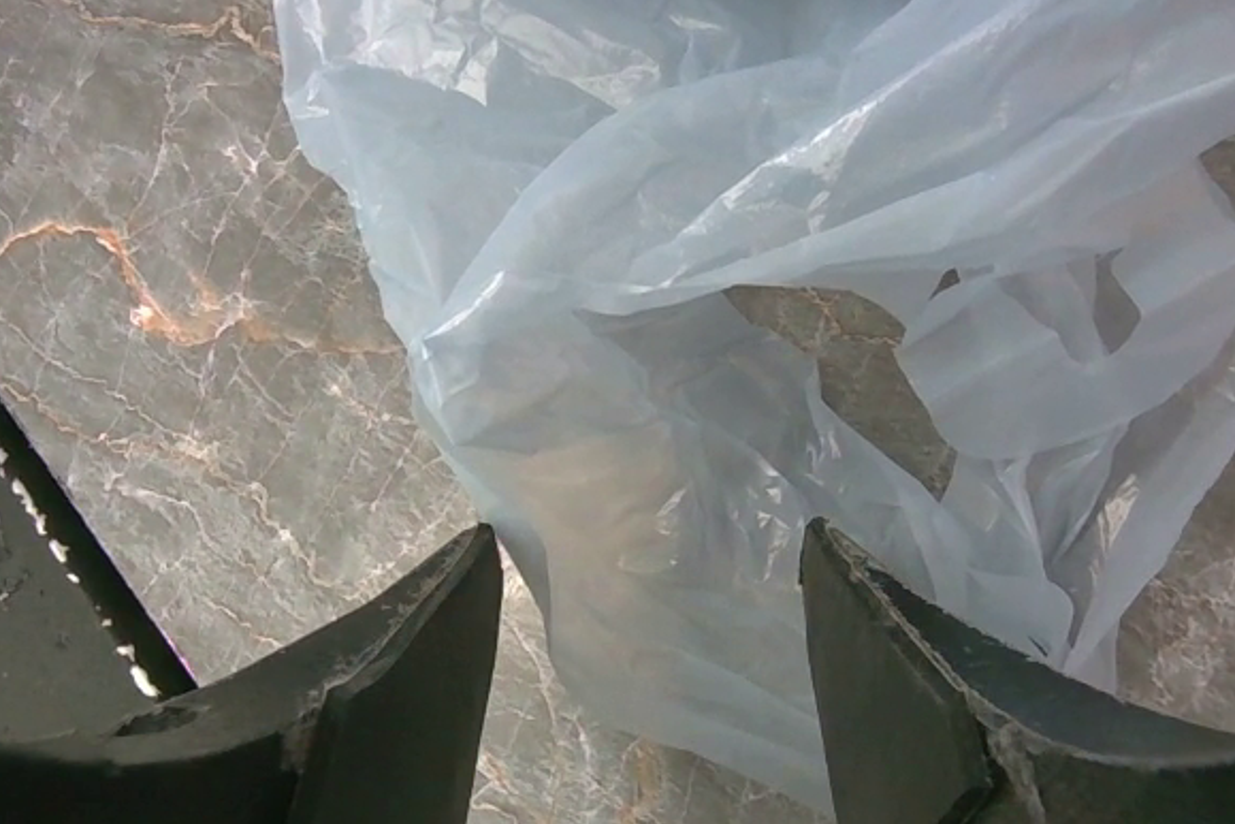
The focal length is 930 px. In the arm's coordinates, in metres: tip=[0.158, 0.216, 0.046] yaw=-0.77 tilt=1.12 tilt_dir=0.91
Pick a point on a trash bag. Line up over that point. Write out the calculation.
Trash bag: at (660, 146)
Going straight down, the gripper lands at: (694, 566)
Offset right in the picture ≈ 0.011 m (measured parallel to the ground, though from here the point appears left of the landing spot)
Offset up in the picture ≈ 0.048 m
Picture right, in the arm's axes = (cos(yaw), sin(yaw)) = (cos(-0.77), sin(-0.77)) = (0.718, -0.696)
Picture up, in the arm's axes = (-sin(yaw), cos(yaw)) = (0.696, 0.718)
Move = offset right · picture right + offset up · picture up = 0.011 · (0.718, -0.696) + 0.048 · (0.696, 0.718) = (0.041, 0.027) m
New position = tip + move = (0.158, 0.216) + (0.041, 0.027) = (0.199, 0.243) m
Distance to move = √(0.041² + 0.027²) = 0.049 m
Lined up to begin with (within 0.02 m)? 0.049 ≥ 0.02, so no
